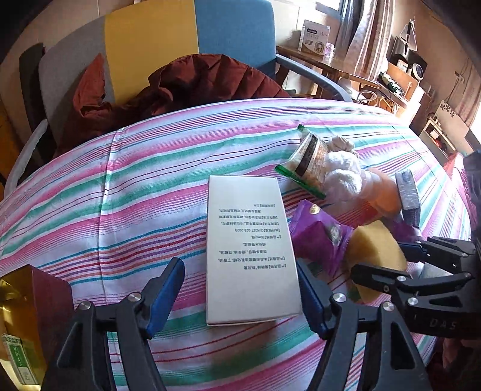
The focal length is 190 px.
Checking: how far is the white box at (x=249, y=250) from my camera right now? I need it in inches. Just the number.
4.0
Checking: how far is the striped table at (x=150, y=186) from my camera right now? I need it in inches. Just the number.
7.4
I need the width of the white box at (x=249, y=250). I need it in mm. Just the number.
50
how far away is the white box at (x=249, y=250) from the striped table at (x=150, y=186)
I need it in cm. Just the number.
14.1
